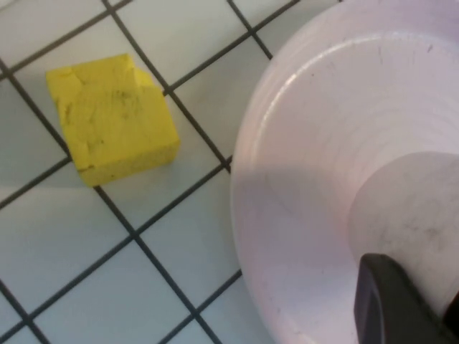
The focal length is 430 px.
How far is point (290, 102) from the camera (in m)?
0.195
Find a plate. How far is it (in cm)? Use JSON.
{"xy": [301, 143], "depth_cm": 19.3}
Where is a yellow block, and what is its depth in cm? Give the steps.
Location: (111, 118)
Edge pixels: (96, 60), (133, 174)
Apparent size = sqrt((133 - 96)^2 + (174 - 60)^2) = 120 px
Actual size: about 4.5 cm
Distance from the camera = focal length * actual size / apparent size = 430 * 4.5 / 120 = 16.1 cm
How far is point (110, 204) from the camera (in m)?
0.177
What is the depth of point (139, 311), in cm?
17.2
